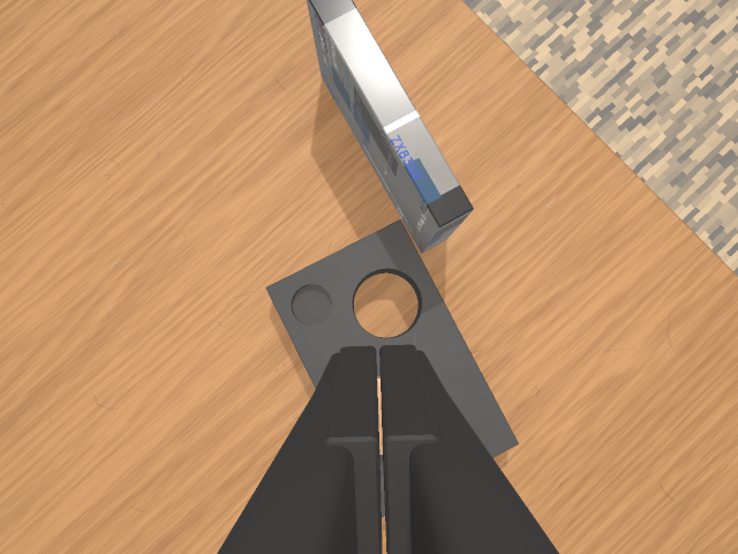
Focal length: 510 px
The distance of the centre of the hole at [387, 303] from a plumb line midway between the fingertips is 3.2 centimeters.
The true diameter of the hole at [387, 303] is 4.5 centimeters.
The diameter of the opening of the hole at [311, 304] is 2.6 centimeters.
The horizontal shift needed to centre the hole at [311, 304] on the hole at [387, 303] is 4.8 centimeters.
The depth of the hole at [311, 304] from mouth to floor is 0.5 centimeters.
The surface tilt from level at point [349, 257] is 0°.
